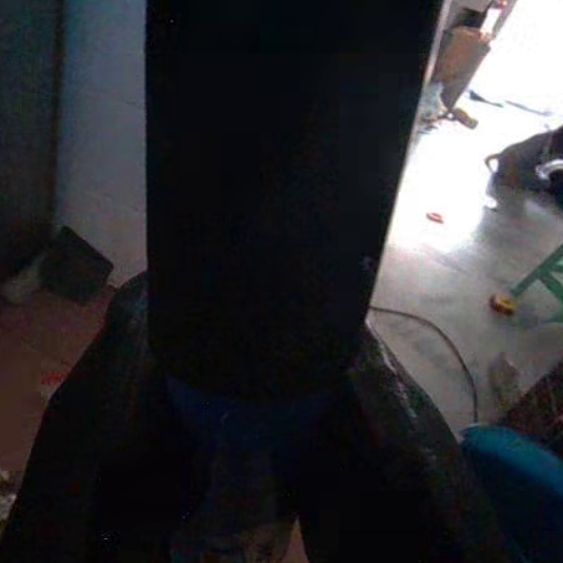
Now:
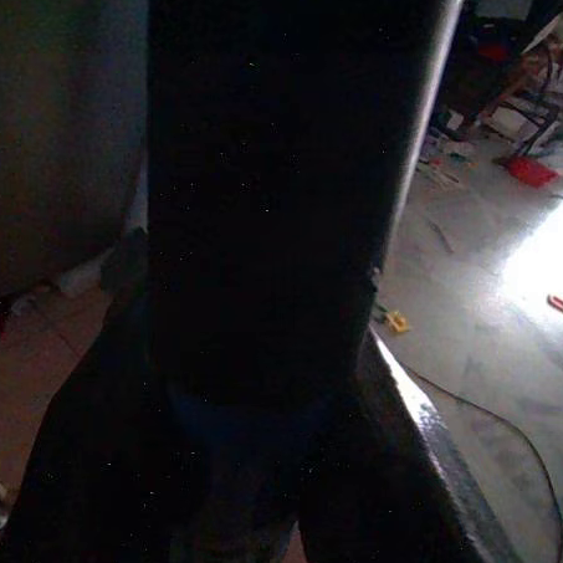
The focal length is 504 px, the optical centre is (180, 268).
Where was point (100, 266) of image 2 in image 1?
[37, 271]
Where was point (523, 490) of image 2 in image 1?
[439, 364]
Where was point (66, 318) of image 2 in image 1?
[19, 323]
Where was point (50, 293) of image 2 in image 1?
out of view
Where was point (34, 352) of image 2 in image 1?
out of view
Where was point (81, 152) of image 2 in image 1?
out of view
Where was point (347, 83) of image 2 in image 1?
on the gripper
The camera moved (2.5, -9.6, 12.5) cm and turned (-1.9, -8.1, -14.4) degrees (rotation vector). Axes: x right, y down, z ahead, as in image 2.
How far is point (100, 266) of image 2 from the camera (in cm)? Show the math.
Same point in image 1: (37, 271)
Lens distortion: small
Without the rotation = (37, 271) rotated by (1.9, 8.1, 14.4) degrees = (116, 229)
Disparity in y = 229 − 266 = -37 px
Pixels from centre = 229 − 268 = -39 px
Depth = (focal length × move down − pixels from centre × move ahead) ÷ disparity = (504 × (-9.6) − (-39) × 12.5) ÷ (-37) = (-4838.4 − (-487.5)) ÷ (-37) = -4350.9 ÷ (-37) = 117.6 cm
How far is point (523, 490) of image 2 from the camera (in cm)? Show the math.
Same point in image 1: (439, 364)
Lens distortion: small
Without the rotation = (439, 364) rotated by (1.9, 8.1, 14.4) degrees = (500, 430)
Disparity in y = 430 − 490 = -60 px
Pixels from centre = 430 − 268 = 162 px
Depth = (focal length × move down − pixels from centre × move ahead) ÷ disparity = (504 × (-9.6) − 162 × 12.5) ÷ (-60) = (-4838.4 − 2025) ÷ (-60) = -6863.4 ÷ (-60) = 114.4 cm
